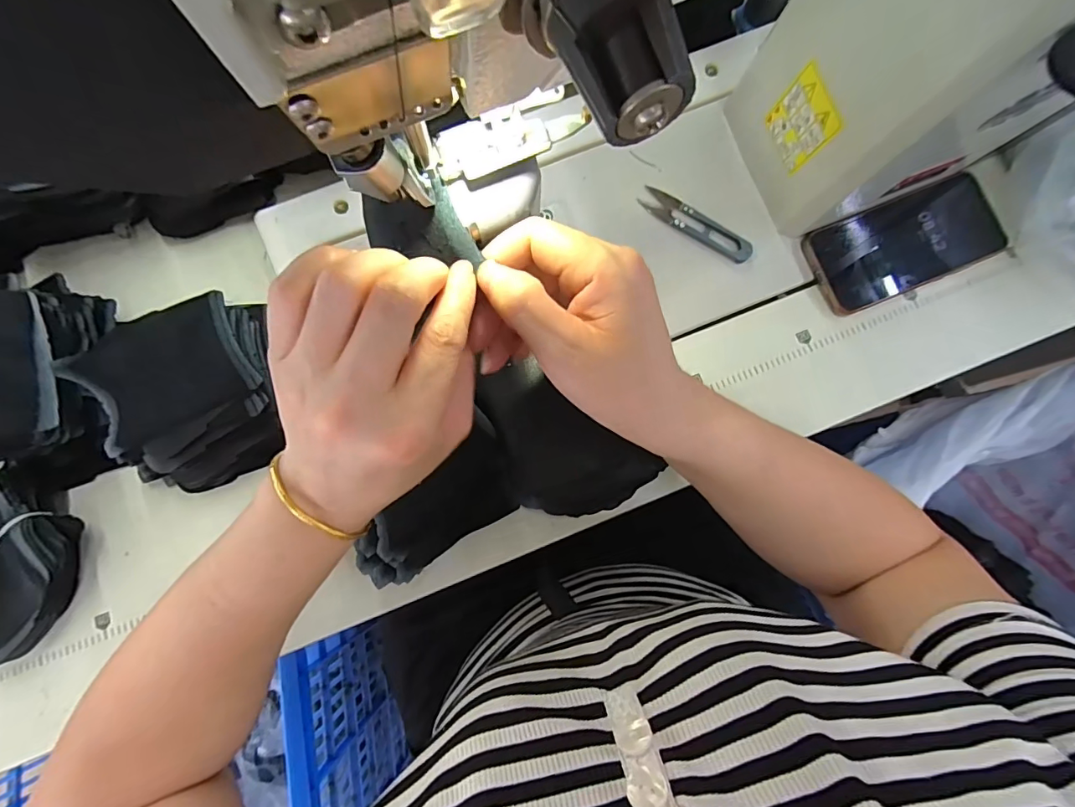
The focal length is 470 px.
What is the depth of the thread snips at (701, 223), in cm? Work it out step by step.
Endpoints: (645, 189), (752, 252)
Real size ≈ 10.4 cm
Apparent size = √((752 − 645)² + (252 − 189)²) = 124 px
Depth = focal length × real size ÷ apparent size = 470 × 10.4 ÷ 124 = 39.4 cm
